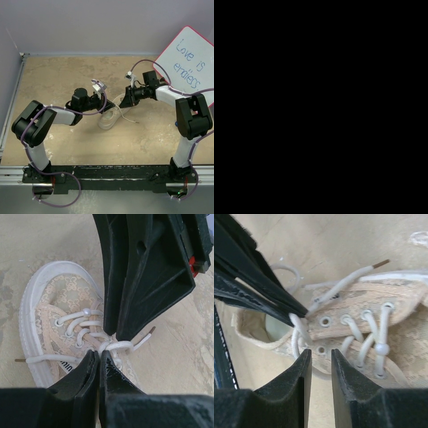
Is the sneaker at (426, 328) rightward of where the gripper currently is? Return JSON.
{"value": true}
